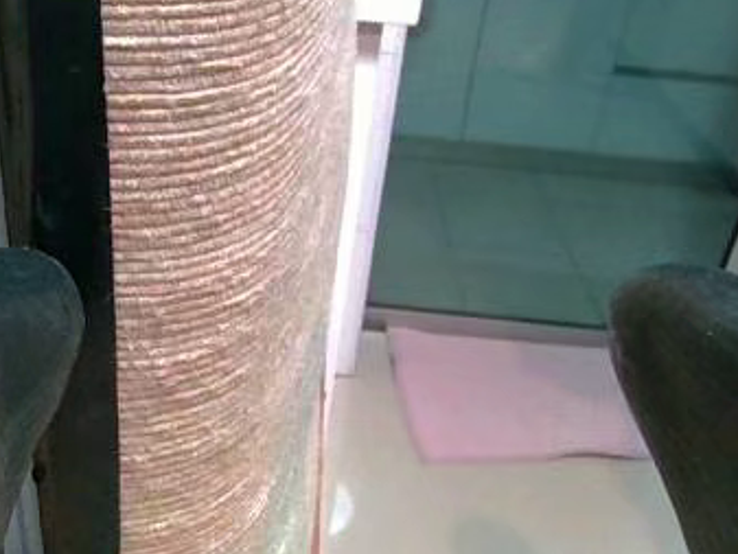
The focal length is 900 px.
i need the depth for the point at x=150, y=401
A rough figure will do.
About 117 mm.
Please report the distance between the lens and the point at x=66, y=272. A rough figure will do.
Its depth is about 105 mm.
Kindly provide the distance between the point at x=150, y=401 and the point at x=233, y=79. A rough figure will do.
They're about 45 mm apart.
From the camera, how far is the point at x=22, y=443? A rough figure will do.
Depth: 88 mm.
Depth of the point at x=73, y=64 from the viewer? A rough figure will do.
Roughly 90 mm from the viewpoint.
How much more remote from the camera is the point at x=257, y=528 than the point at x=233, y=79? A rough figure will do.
By about 41 mm.
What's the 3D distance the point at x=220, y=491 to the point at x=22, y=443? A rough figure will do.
About 44 mm apart.
